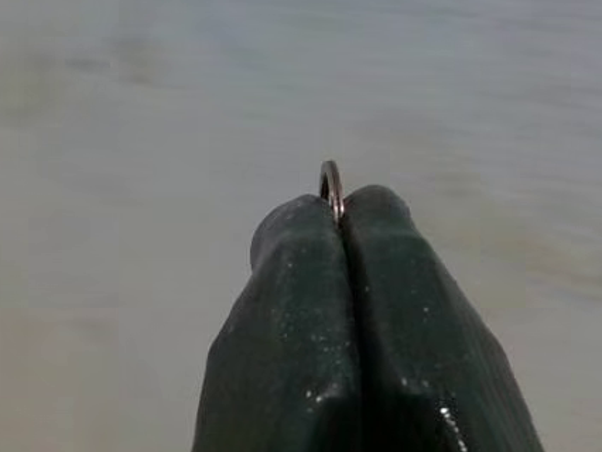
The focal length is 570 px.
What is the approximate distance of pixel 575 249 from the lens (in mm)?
223

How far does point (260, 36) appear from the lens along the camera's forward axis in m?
0.259

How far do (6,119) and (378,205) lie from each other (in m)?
0.366

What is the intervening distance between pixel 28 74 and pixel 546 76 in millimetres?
306

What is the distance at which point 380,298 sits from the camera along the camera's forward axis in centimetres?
6.7

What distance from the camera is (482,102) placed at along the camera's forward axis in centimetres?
22.0

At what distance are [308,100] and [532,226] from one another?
11.2 cm

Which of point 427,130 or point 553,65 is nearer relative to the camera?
point 553,65

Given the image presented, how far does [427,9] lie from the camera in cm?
21.8

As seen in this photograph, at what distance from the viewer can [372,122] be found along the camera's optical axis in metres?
0.246

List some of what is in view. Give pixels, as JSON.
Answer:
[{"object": "thin metal key ring", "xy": [331, 188]}]

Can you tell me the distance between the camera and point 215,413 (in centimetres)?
5.9

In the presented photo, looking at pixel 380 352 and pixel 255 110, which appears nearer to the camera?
pixel 380 352

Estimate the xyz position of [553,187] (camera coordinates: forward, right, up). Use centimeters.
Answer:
(21.8, 9.8, 1.6)

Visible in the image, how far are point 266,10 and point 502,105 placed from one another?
11.4 centimetres

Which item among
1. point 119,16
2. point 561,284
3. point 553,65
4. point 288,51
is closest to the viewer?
point 553,65

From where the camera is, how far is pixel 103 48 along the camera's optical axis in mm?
312

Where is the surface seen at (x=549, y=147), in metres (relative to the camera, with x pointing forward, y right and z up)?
(0.214, 0.095, 0.030)
